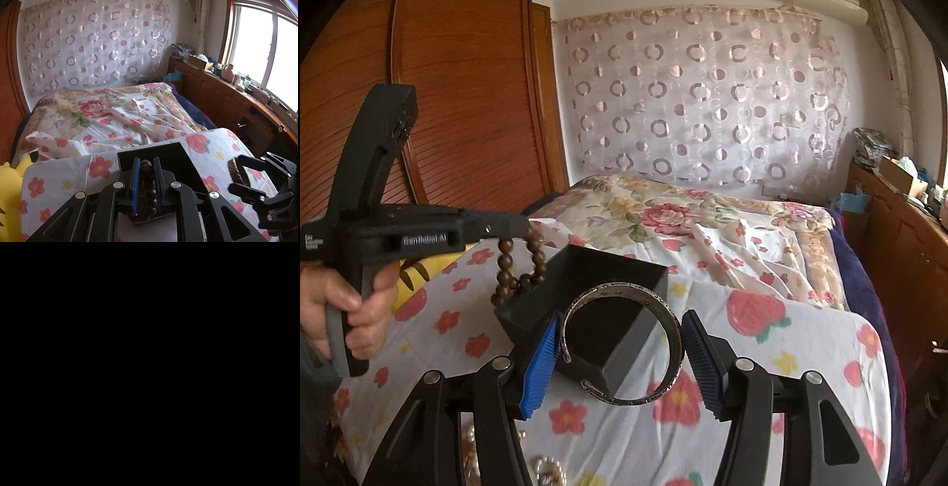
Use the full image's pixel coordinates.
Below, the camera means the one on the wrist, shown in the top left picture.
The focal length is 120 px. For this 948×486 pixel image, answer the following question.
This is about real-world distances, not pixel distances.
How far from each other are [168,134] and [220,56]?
1.662 metres

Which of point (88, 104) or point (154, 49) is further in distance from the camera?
point (154, 49)

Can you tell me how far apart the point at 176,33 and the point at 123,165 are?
7.335 ft

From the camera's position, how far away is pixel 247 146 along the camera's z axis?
3.593 feet

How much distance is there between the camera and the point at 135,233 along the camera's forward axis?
0.140m

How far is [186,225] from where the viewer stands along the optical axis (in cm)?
4.1

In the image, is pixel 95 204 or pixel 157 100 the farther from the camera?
pixel 157 100

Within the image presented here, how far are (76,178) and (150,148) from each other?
6.49 inches

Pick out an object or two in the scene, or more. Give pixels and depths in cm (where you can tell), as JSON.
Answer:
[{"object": "bed", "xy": [106, 113], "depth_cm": 83.7}, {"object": "brown wooden bead bracelet", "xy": [147, 192]}, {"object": "open black box", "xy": [167, 154], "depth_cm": 24.3}]

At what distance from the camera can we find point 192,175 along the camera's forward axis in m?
0.201

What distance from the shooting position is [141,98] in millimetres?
1069

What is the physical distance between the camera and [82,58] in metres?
1.401

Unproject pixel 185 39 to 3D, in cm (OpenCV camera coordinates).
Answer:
(65.8, -148.2, 182.7)

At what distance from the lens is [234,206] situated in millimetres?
178

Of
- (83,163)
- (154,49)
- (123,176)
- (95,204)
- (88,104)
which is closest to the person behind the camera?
(95,204)

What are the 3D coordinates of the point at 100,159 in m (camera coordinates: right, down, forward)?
(-0.108, 0.084, 0.252)

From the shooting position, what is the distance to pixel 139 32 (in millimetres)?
1499

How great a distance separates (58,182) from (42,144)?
438 millimetres
